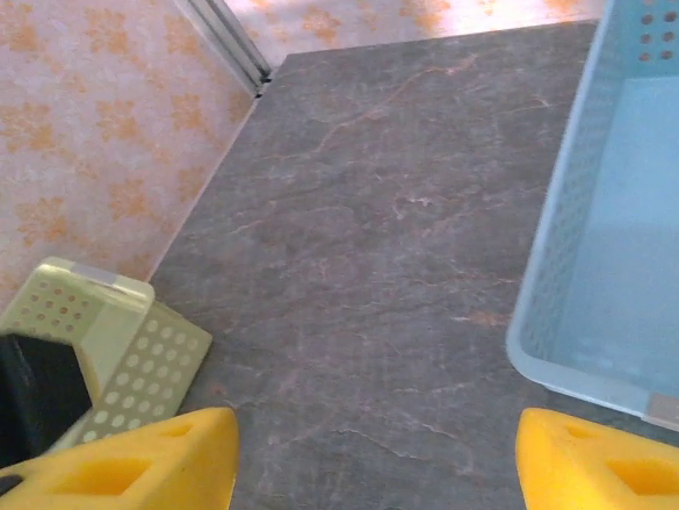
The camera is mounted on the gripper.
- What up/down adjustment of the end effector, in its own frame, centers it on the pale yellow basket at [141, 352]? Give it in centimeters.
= down 15.0
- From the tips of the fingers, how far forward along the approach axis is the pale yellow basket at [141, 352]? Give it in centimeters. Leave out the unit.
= 22.0
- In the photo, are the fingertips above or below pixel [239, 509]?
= above
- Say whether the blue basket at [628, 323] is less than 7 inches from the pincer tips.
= no
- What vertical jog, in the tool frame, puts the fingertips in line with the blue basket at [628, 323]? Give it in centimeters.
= down 8.7
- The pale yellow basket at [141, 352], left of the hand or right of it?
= left
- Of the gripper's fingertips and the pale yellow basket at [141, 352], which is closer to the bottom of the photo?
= the gripper's fingertips
